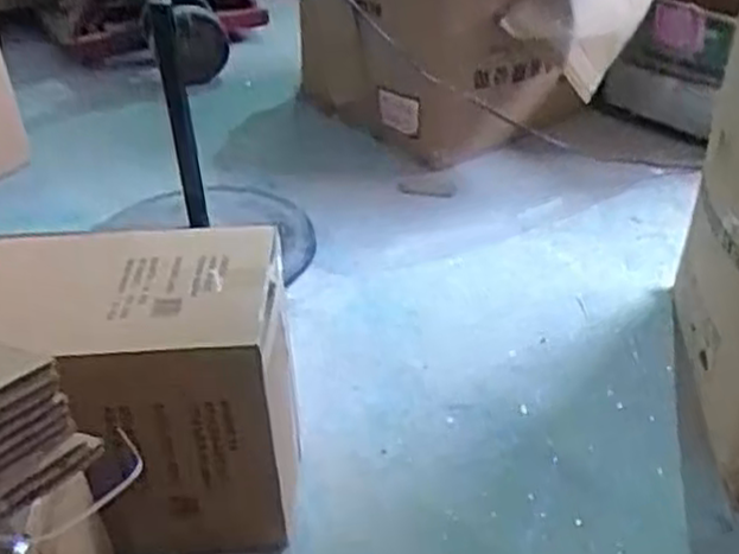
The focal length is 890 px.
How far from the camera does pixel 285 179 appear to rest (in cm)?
185.7

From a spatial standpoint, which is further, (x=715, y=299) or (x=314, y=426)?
(x=314, y=426)

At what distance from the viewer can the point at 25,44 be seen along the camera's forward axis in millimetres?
2038

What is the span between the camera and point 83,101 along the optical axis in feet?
6.378

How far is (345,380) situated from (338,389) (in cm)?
1.8

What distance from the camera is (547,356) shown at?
4.485 ft

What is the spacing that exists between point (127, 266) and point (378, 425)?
415 mm

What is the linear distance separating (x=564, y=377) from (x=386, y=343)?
27.9 cm

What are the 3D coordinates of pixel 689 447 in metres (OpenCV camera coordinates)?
(0.450, 0.240, 1.200)

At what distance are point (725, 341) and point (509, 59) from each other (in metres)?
0.808

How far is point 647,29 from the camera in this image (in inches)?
84.87

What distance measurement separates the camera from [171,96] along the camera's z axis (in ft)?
5.172

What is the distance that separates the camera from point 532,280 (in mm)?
1487

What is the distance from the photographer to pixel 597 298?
1487 millimetres

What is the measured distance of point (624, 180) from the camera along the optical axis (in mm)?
1766

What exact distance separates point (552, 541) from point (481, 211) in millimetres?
802

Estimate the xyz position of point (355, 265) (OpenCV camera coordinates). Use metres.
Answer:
(-0.023, -0.020, 1.597)

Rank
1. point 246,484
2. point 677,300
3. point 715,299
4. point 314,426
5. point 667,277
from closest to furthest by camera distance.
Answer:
point 246,484, point 715,299, point 314,426, point 677,300, point 667,277

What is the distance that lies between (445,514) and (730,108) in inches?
24.72

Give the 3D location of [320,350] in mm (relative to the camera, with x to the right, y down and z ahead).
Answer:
(-72, 114, 1379)

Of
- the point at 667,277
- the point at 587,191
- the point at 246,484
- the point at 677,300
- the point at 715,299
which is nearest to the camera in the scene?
the point at 246,484

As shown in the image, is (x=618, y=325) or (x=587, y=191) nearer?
(x=618, y=325)

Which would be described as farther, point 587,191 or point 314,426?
point 587,191
